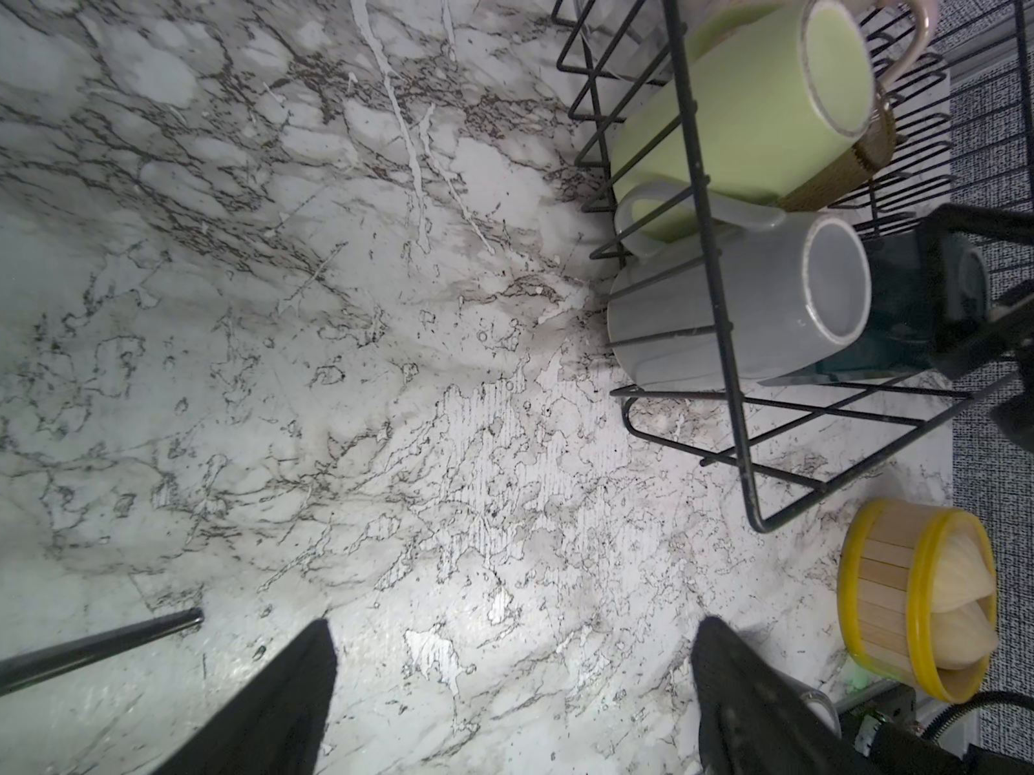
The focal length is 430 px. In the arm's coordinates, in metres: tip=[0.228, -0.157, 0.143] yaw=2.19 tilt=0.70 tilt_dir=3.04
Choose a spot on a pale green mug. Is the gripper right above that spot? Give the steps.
Pale green mug: pixel (783, 84)
Spot straight below the gripper: (370, 518)
Error right in the picture ≈ 0.140 m
Error up in the picture ≈ 0.176 m
Picture right, in the arm's axes = (cos(yaw), sin(yaw)) = (cos(2.19), sin(2.19)) = (-0.580, 0.814)
Picture up, in the arm's axes = (-sin(yaw), cos(yaw)) = (-0.814, -0.580)
Move = error right × picture right + error up × picture up = 0.140 × (-0.580, 0.814) + 0.176 × (-0.814, -0.580) = (-0.224, 0.012) m
Target = tip + move = (0.228, -0.157) + (-0.224, 0.012) = (0.004, -0.145) m
Distance to move = √((-0.224)² + 0.012²) = 0.224 m
Lined up (within 0.02 m)? 0.224 ≥ 0.02, so no
